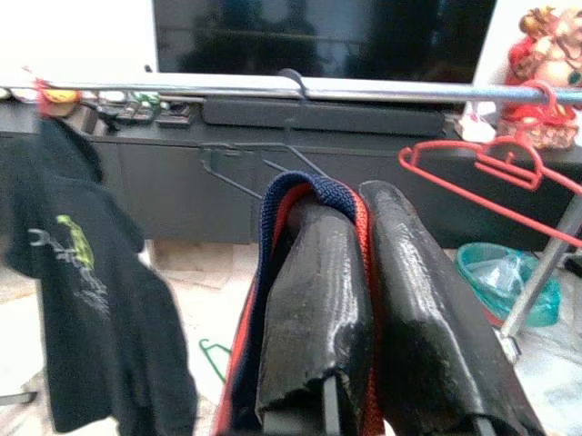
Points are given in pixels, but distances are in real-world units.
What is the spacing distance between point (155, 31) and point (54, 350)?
89.8 centimetres

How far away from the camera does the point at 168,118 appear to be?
1.106 meters

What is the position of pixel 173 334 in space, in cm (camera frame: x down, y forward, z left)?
(13.2, 38.6, 12.6)

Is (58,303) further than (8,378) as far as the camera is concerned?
No

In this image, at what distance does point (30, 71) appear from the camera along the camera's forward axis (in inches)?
15.00

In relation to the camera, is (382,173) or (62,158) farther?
(382,173)

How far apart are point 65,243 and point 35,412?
67.0cm

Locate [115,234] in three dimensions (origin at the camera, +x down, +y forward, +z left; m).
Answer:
(0.027, 0.394, 0.191)

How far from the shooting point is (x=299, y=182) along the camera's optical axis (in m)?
0.088

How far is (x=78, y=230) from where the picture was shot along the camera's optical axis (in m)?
0.431

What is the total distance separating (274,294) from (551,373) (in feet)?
4.512

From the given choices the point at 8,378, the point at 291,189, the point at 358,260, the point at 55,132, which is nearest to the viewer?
the point at 358,260

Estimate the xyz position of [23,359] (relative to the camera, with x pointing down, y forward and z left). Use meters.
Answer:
(0.399, 0.971, 0.717)

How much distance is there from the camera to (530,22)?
1.155 m

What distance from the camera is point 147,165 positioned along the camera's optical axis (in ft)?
3.303

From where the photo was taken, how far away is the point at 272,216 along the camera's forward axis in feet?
0.308

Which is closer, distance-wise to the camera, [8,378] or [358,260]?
[358,260]

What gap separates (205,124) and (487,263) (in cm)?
98.2

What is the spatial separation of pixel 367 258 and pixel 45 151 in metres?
0.439

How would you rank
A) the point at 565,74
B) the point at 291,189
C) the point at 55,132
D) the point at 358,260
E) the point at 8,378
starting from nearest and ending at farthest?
the point at 358,260
the point at 291,189
the point at 55,132
the point at 8,378
the point at 565,74

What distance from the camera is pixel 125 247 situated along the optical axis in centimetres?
39.3

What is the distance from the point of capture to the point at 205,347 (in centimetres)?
104.9

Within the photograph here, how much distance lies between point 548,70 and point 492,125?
0.222m
